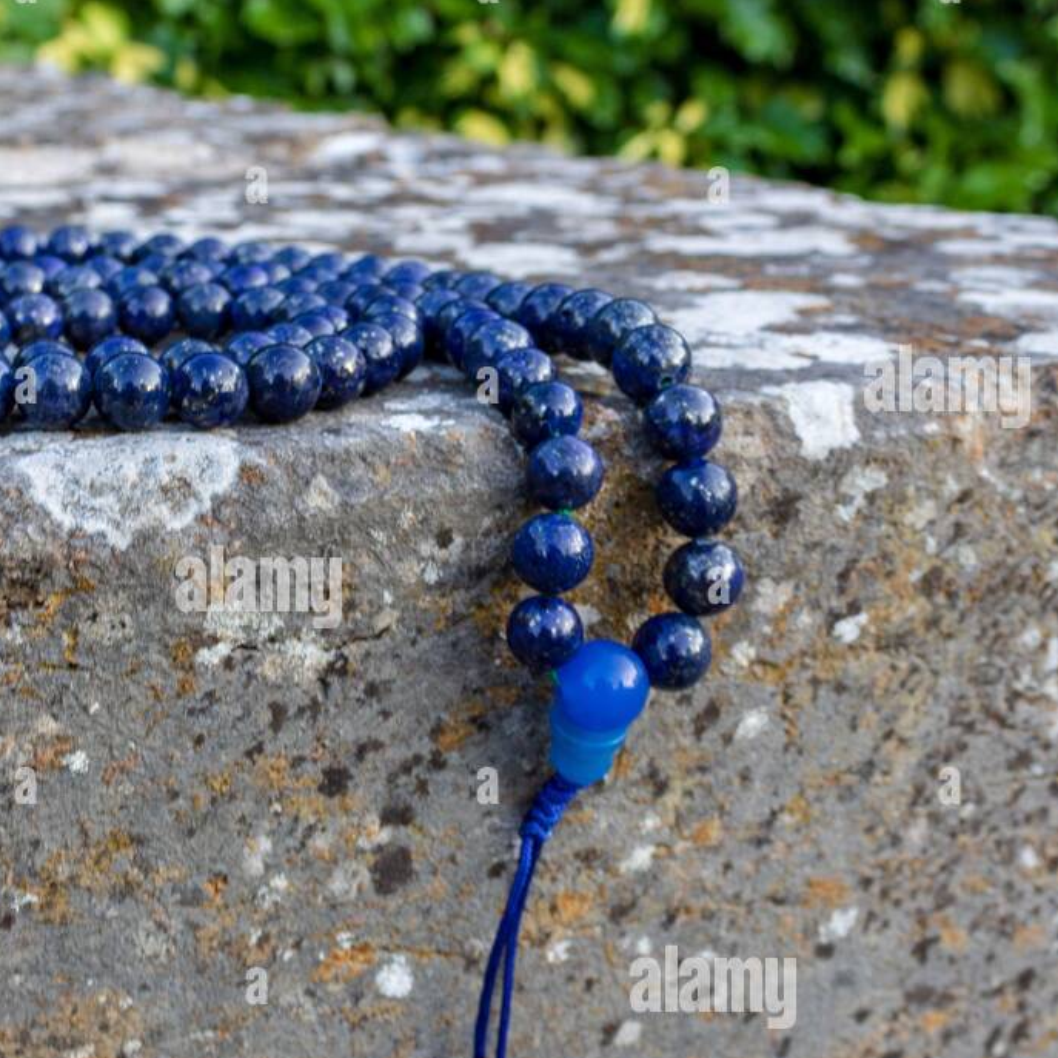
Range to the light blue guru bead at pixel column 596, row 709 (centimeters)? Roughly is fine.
Around 25 cm.
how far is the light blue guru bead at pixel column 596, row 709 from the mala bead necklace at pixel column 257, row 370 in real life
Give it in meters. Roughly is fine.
Roughly 0.05 m.
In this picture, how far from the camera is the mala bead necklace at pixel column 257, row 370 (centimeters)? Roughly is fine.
About 26 cm.
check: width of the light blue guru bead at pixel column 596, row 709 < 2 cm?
Yes.
